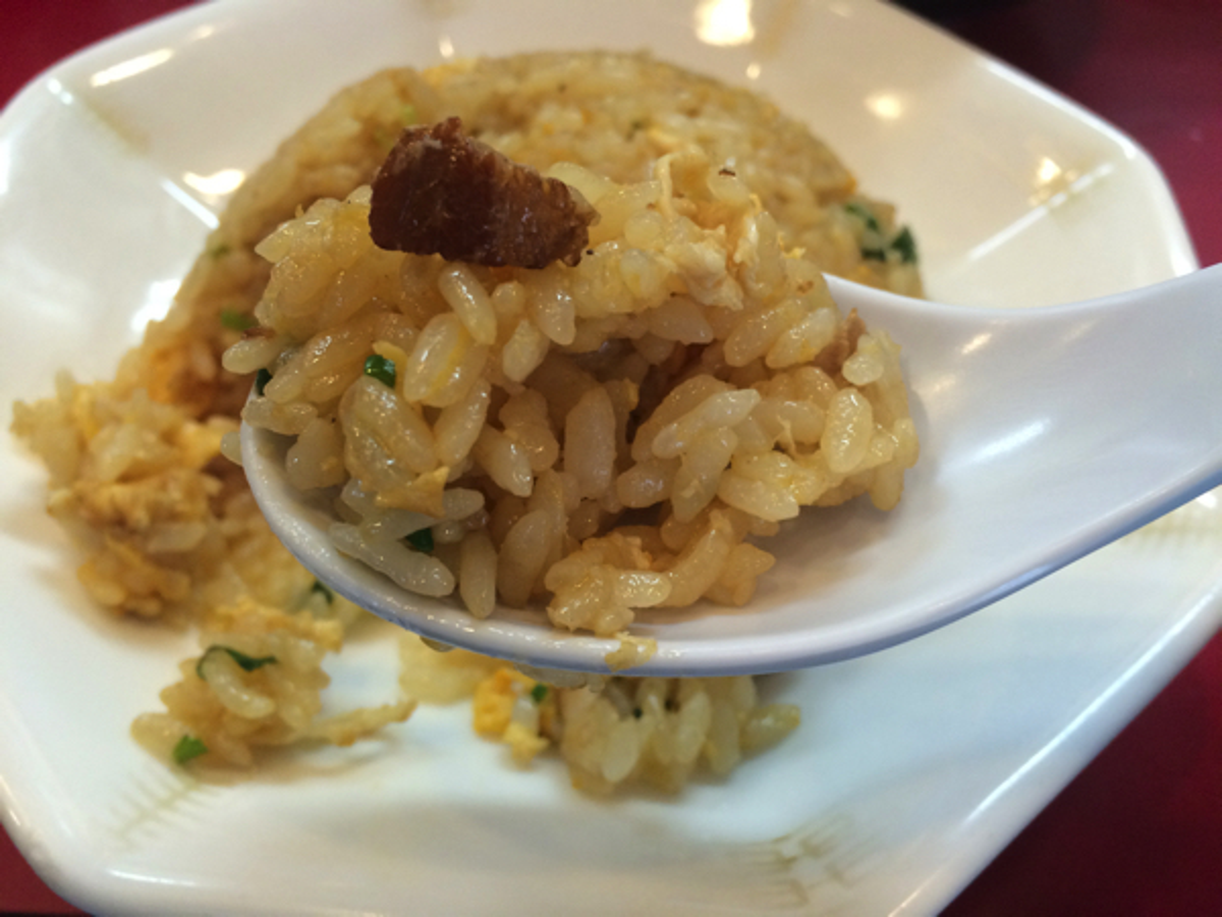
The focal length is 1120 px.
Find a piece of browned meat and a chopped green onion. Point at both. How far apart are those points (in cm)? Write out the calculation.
Piece of browned meat: pixel (473, 204), depth ~ 8.4 cm
Chopped green onion: pixel (237, 659), depth ~ 12.6 cm
Gap in the image plane ~ 5.2 cm
Depth gap = 12.6 - 8.4 = 4.2 cm
Straight-line distance = sqrt(gap in the image plane**2 + depth gap**2) = sqrt(5.2**2 + 4.2**2) = 6.7 cm
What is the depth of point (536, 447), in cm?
9.0
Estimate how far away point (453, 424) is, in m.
0.086
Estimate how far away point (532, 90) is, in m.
0.152
